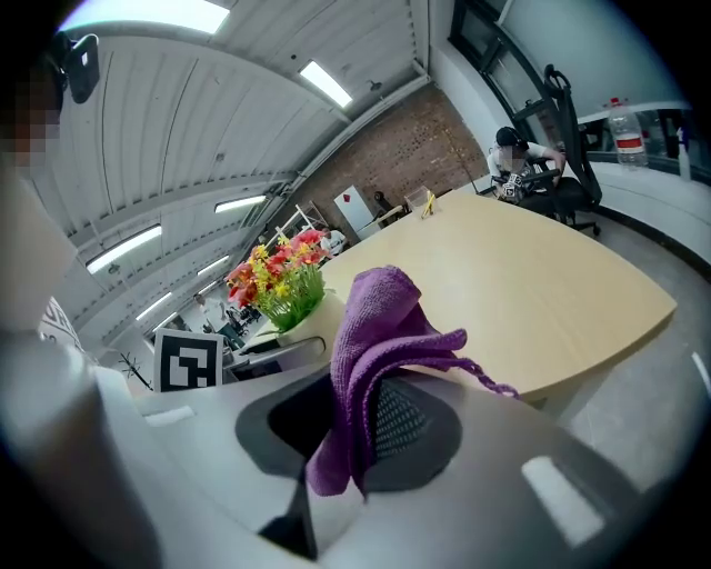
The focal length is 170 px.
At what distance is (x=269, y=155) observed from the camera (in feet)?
8.539

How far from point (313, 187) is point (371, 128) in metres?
2.006

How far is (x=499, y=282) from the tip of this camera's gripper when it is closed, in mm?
193

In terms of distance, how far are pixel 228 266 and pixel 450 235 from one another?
6.560 meters

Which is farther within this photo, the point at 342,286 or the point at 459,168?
the point at 459,168

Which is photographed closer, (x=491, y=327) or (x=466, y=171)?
(x=491, y=327)

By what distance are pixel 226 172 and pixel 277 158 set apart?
1.151 metres

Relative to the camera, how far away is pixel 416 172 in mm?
3045

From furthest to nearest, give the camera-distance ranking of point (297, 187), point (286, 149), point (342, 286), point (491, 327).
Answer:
point (297, 187) → point (286, 149) → point (342, 286) → point (491, 327)

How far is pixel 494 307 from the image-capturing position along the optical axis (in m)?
0.140

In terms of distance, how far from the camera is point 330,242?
342.0 cm

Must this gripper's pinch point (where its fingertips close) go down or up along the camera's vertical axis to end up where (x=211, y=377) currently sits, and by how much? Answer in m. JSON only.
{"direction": "down", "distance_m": 0.031}

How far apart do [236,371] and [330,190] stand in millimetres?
4484

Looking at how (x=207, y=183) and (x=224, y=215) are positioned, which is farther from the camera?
(x=224, y=215)

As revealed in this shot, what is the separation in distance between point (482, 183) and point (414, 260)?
3848 millimetres

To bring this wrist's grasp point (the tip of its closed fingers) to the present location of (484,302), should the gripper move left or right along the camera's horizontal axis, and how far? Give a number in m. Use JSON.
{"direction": "right", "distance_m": 0.151}

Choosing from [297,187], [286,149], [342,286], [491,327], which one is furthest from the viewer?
[297,187]

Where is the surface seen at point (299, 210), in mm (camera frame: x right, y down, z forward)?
(-1268, -1733, 3761)

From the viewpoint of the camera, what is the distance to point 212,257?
439.1 cm

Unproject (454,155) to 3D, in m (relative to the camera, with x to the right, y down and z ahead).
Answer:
(2.051, -2.549, 2.560)

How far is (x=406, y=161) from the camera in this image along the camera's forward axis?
2998mm

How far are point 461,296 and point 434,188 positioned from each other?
3859mm

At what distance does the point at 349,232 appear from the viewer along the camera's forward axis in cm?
429.0

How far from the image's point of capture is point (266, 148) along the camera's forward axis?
234.2 cm

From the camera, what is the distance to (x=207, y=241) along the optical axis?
3.501 m

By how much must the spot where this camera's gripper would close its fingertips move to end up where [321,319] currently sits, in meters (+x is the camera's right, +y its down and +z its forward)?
(-0.031, -0.007, 0.099)

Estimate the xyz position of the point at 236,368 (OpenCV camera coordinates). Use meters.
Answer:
(-0.112, 0.083, 0.133)
